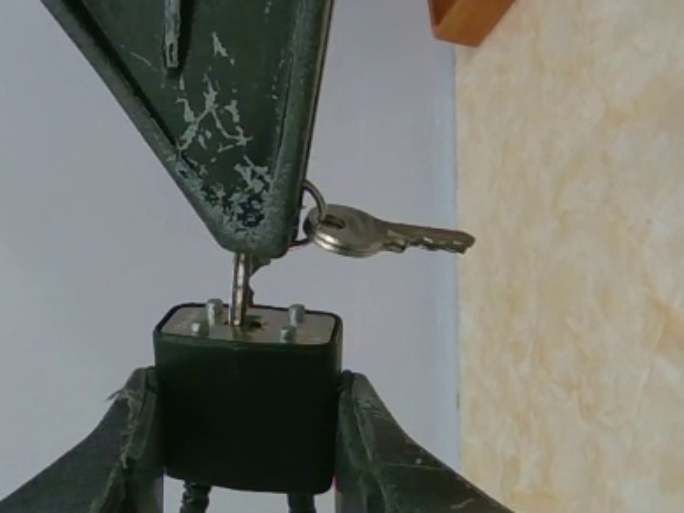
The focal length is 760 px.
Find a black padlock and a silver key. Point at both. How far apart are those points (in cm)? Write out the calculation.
Black padlock: at (247, 375), depth ≈ 13.0 cm
Silver key: at (356, 234), depth ≈ 14.1 cm
Difference in the image plane ≈ 3.2 cm
Depth difference = 14.1 − 13.0 = 1.1 cm
Total distance = √(difference in the image plane² + depth difference²) = √(3.2² + 1.1²) = 3.4 cm
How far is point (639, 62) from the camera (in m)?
0.524
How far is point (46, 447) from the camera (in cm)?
64.7
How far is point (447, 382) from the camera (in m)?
0.742
